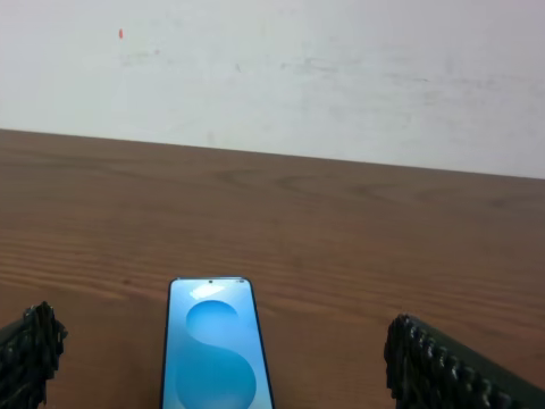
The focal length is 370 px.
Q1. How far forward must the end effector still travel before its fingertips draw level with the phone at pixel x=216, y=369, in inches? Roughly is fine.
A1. 4 in.

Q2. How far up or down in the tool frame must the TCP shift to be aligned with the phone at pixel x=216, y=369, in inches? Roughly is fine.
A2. 6 in down.

